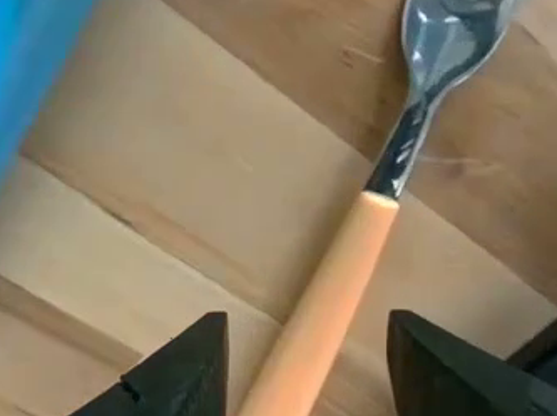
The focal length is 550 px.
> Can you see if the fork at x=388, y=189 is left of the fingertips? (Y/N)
N
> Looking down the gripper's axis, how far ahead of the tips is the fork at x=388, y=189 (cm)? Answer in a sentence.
Ignoring sideways offset, the fork at x=388, y=189 is ahead of the fingertips along the tool axis by 3.5 centimeters.
